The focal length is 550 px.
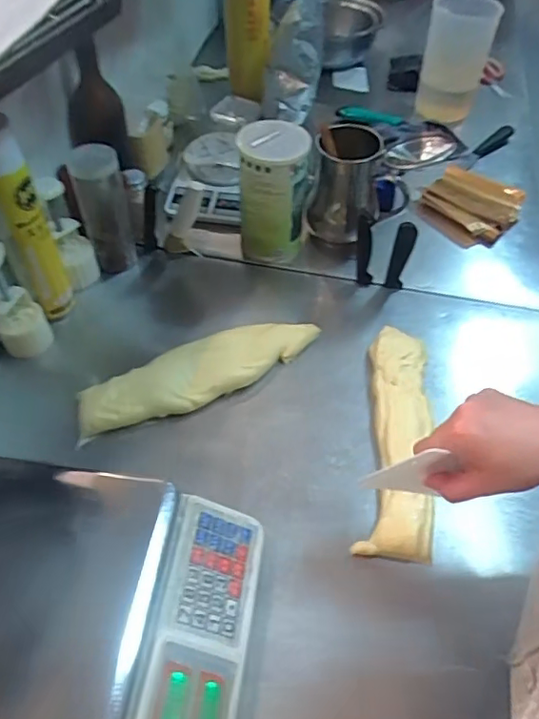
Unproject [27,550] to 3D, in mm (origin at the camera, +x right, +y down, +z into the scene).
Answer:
(-226, 178, 512)

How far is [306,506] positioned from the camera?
65.2cm

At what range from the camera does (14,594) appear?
488 millimetres

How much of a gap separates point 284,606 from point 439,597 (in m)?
0.164

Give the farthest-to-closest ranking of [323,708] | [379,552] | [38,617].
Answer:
[379,552] → [323,708] → [38,617]

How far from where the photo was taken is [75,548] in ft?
1.698

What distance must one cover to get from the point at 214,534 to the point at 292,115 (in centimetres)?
70.2

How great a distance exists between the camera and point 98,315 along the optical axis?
0.960 m

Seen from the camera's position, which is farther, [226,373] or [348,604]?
[226,373]

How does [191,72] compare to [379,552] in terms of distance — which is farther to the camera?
[191,72]

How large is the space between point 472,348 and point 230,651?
1.647 ft

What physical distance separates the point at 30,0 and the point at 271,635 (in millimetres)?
693

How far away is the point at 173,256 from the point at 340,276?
26.8 cm

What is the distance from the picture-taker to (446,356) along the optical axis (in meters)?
0.759

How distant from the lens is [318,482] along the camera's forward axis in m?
0.667

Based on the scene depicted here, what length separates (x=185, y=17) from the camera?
803 mm

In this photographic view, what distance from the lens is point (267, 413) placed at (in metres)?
0.723

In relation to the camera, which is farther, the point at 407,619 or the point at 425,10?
the point at 425,10

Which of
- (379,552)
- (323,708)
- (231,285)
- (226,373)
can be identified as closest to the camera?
(323,708)

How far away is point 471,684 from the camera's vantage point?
53.4 centimetres

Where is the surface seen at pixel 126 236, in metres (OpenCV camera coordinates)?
(-0.213, -0.182, 0.816)

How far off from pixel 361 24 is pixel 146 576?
84.4 cm

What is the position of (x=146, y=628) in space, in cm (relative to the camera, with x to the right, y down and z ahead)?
(-10.9, 23.8, 48.5)
